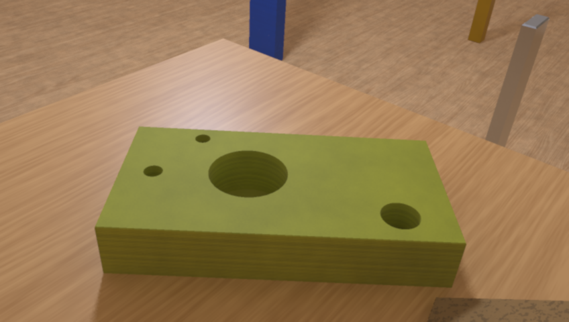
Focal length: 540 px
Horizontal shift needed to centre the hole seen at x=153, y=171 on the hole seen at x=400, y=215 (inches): 6.0
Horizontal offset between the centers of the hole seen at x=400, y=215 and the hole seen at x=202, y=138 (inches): 5.6
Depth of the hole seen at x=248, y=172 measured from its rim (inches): 1.3
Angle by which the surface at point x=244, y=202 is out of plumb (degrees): 90
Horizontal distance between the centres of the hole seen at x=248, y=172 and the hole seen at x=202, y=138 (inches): 2.0
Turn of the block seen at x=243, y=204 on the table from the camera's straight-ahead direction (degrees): 88
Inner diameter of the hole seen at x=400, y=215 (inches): 0.9
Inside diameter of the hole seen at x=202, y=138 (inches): 0.4
